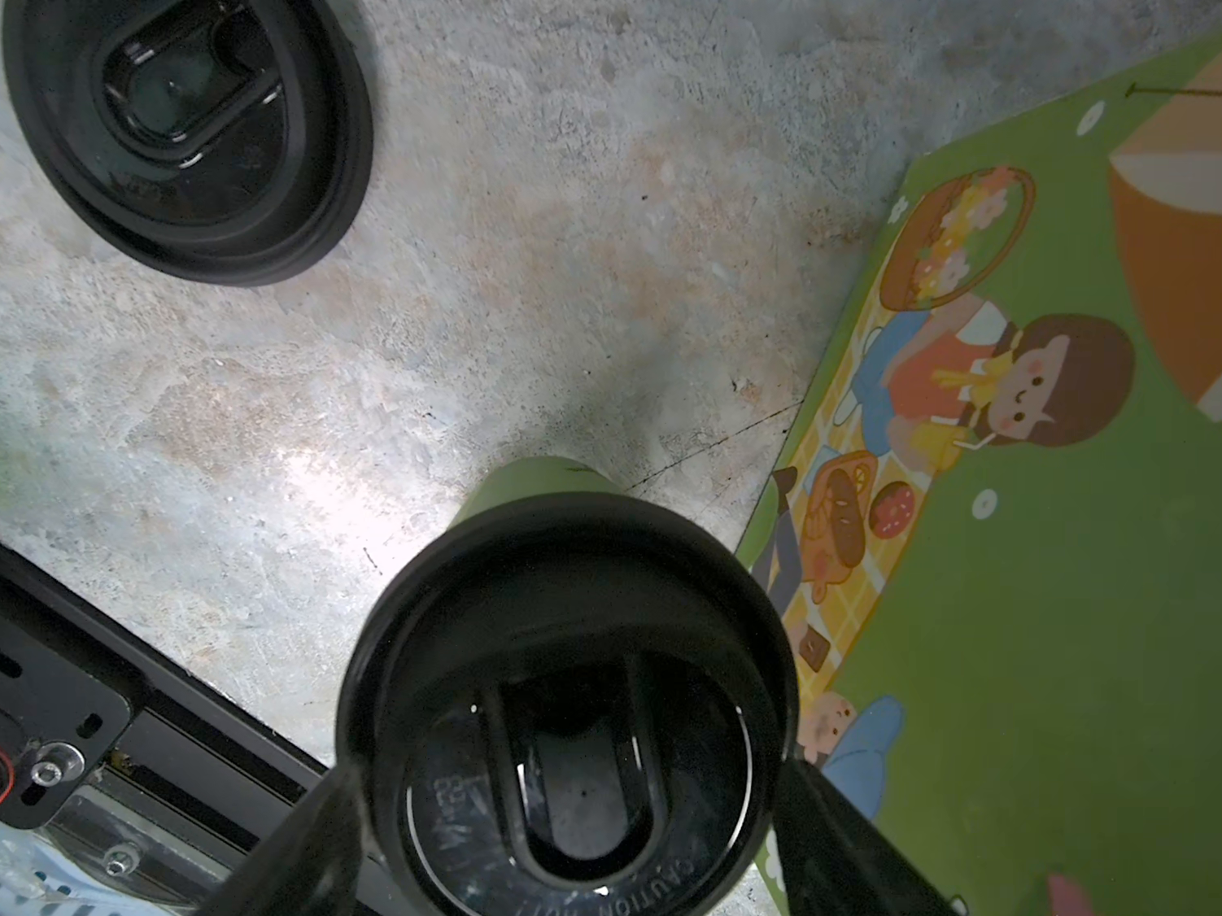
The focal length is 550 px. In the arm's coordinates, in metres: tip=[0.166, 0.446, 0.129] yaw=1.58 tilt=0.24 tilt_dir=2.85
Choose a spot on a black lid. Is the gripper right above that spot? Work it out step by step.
Black lid: pixel (601, 700)
Spot straight below the gripper: (560, 795)
Offset right in the image ≈ 0.006 m
Offset up in the image ≈ 0.020 m
Image right, in the arm's axes = (cos(yaw), sin(yaw)) = (cos(1.58), sin(1.58)) = (-0.009, 1.000)
Image up, in the arm's axes = (-sin(yaw), cos(yaw)) = (-1.000, -0.009)
Move = offset right × image right + offset up × image up = 0.006 × (-0.009, 1.000) + 0.020 × (-1.000, -0.009) = (-0.020, 0.006) m
Goal = tip + move = (0.166, 0.446) + (-0.020, 0.006) = (0.146, 0.452) m
Distance to move = √((-0.020)² + 0.006²) = 0.021 m
Lined up (within 0.02 m)? 0.021 ≥ 0.02, so no
